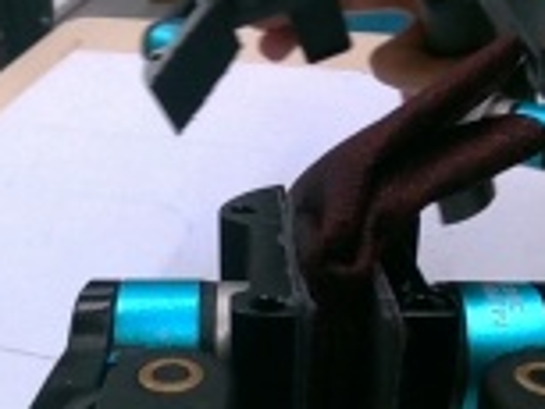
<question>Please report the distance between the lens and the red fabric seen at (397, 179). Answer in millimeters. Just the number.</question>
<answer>97</answer>
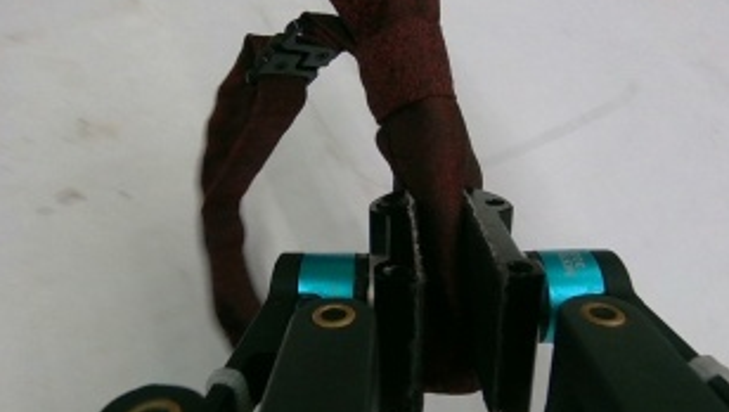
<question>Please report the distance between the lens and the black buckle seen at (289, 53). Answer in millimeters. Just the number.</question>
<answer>119</answer>
